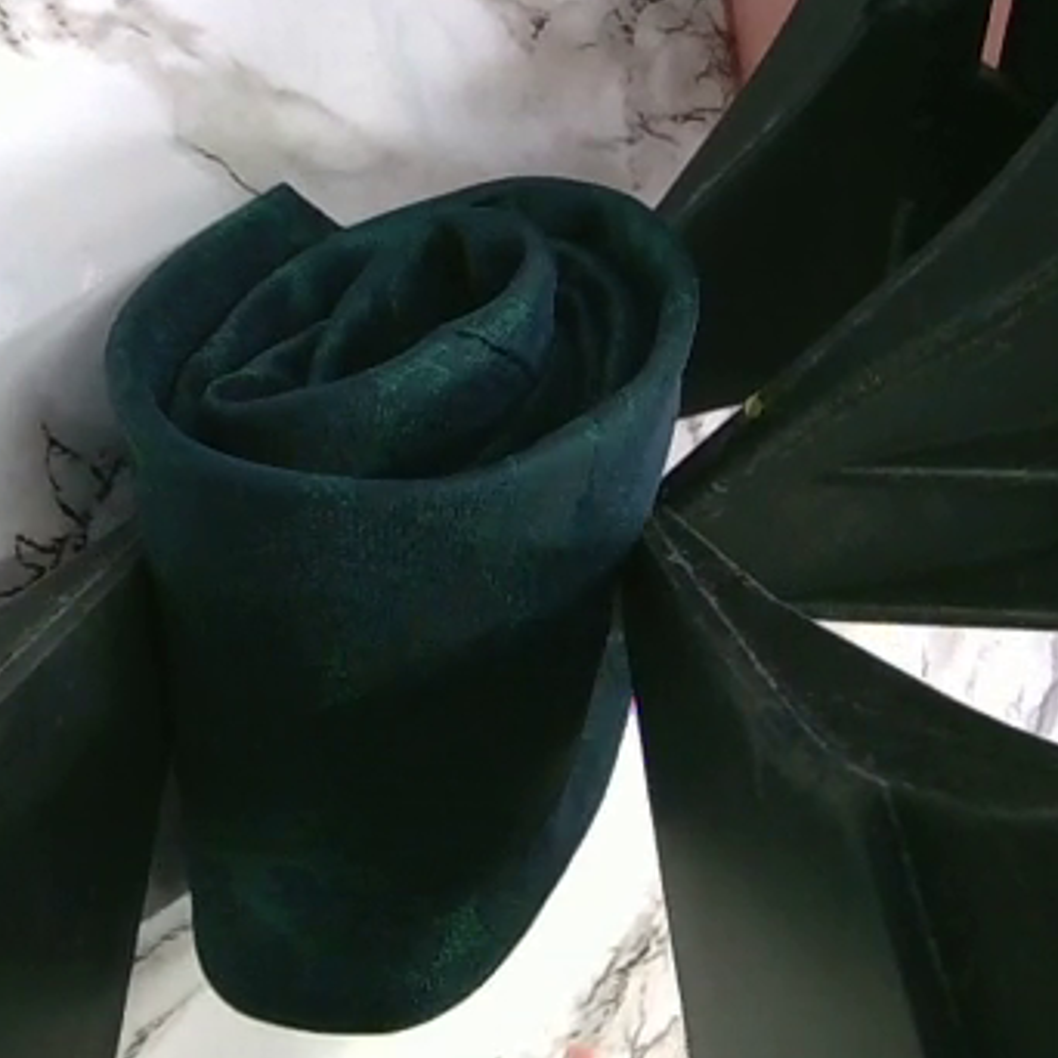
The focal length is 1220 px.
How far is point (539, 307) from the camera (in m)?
0.134
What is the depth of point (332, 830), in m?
0.130
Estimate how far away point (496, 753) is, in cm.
12.9
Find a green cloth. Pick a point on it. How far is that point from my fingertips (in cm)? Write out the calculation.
Where the fingertips would meet: at (401, 535), depth ≈ 14.9 cm
Green cloth: at (400, 416), depth ≈ 12.5 cm
Ahead = object depth - fingertip depth = 12.5 - 14.9 = -2.4 cm
Right of the fingertips ≈ 0.1 cm
Down from the fingertips ≈ -1.5 cm
Total distance = sqrt(ahead^2 + right^2 + down^2) = sqrt((-2.4)^2 + 0.1^2 + (-1.5)^2) = 2.8 cm
